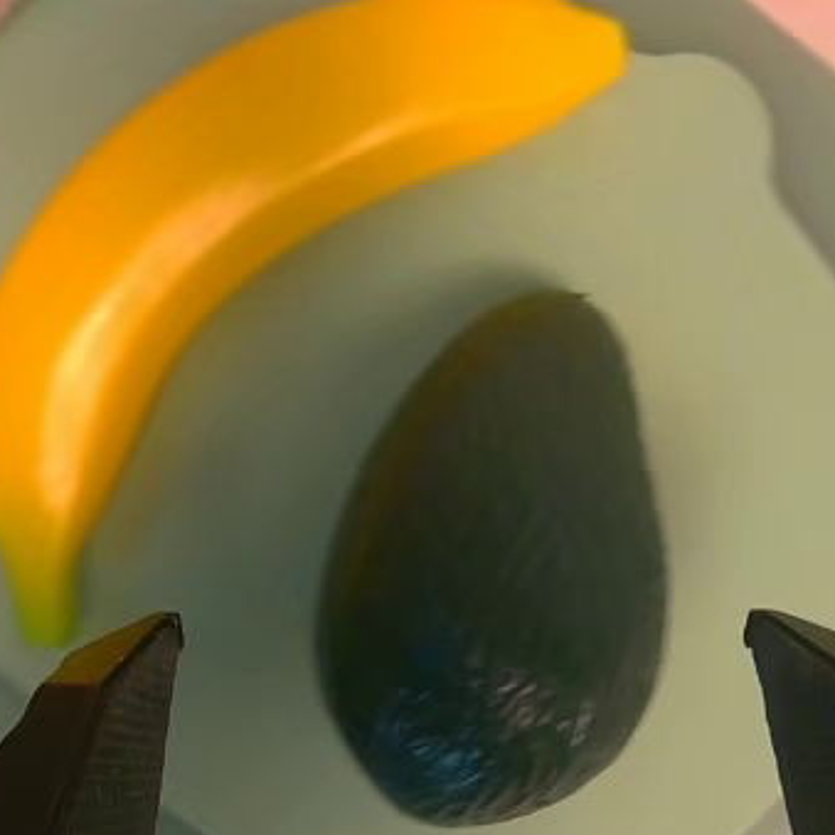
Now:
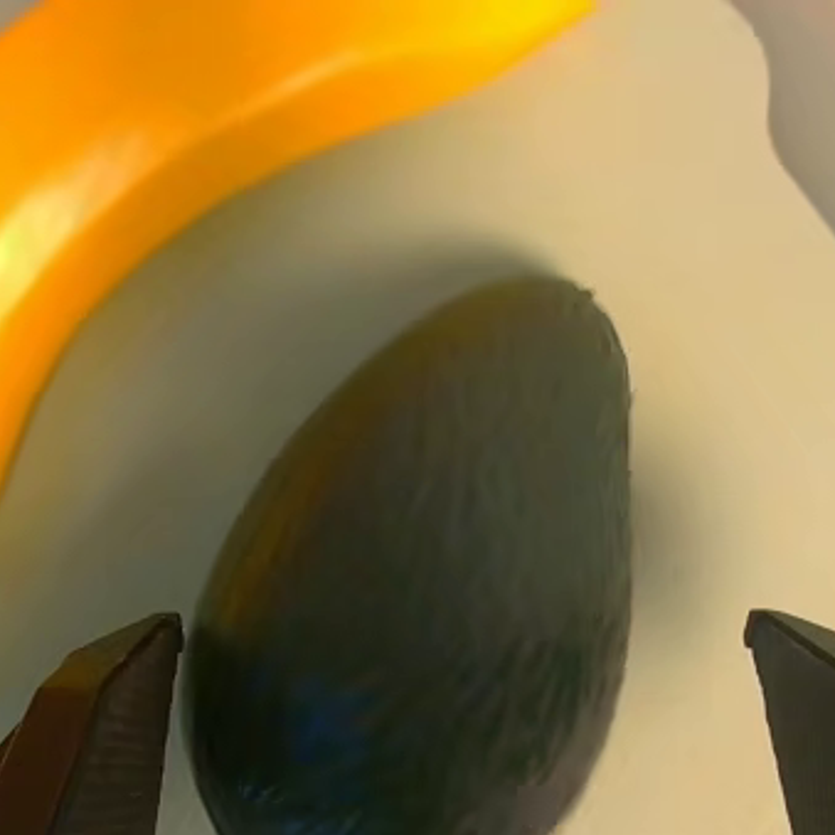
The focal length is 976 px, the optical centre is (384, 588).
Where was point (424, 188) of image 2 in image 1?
[476, 225]
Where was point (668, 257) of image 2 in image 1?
[680, 282]
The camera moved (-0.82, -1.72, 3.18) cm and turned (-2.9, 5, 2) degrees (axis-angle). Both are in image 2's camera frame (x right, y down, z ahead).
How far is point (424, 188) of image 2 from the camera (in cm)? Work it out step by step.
In image 1: (476, 225)
Lens distortion: small
Corrected for the turn = (476, 225) rotated by (2.9, -5, -2) degrees = (378, 168)
Shift in x = 378 - 424 = -46 px
Pixels from centre = 378 - 384 = -6 px
Depth = (focal length * move right - pixels from centre * move ahead) / shift = (976 * (-0.82) - (-6) * 3.18) / (-46) = (-800.32 - (-19.08)) / (-46) = -781.24 / (-46) = 17.0 cm
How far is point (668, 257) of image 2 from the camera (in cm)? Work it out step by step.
In image 1: (680, 282)
Lens distortion: small
Corrected for the turn = (680, 282) rotated by (2.9, -5, -2) degrees = (582, 226)
Shift in x = 582 - 668 = -86 px
Pixels from centre = 582 - 384 = 198 px
Depth = (focal length * move right - pixels from centre * move ahead) / shift = (976 * (-0.82) - 198 * 3.18) / (-86) = (-800.32 - 629.64) / (-86) = -1429.96 / (-86) = 16.6 cm
